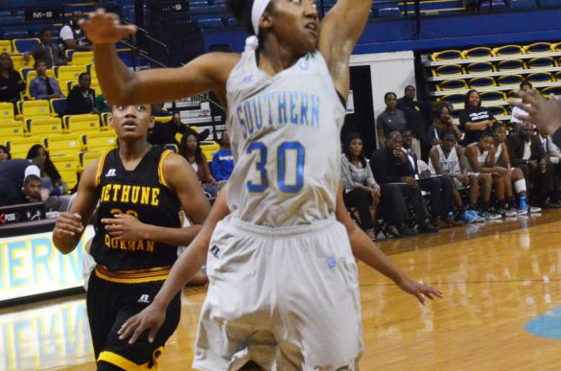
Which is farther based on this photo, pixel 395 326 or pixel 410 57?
pixel 410 57

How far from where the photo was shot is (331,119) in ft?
13.5

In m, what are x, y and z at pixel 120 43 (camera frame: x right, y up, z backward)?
(-2.52, 2.24, -21.90)

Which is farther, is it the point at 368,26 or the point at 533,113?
the point at 368,26

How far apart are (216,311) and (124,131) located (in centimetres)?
148

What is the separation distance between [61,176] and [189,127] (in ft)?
6.50

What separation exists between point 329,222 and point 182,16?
15842 mm

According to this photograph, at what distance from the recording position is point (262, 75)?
4.09m

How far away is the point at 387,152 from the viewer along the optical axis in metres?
16.7

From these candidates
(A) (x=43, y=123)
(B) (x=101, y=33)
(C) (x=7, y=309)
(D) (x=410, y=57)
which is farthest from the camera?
(D) (x=410, y=57)

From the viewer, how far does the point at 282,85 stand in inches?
160

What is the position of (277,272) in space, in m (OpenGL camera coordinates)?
(-0.01, -0.25, -4.00)

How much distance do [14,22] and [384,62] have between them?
5662 millimetres

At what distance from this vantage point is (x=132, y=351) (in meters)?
5.19

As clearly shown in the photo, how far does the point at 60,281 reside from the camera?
13519 millimetres

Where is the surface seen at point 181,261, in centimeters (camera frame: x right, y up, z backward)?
(-34, -26, -479)

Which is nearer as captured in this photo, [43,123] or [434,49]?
[43,123]

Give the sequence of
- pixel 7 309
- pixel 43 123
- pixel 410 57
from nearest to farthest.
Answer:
1. pixel 7 309
2. pixel 43 123
3. pixel 410 57

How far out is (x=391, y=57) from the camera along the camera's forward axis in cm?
2140

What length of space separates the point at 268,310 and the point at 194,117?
54.3 feet

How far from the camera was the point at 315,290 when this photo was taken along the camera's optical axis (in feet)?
13.1

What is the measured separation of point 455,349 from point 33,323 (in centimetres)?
449

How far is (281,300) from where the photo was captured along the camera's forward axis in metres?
3.99
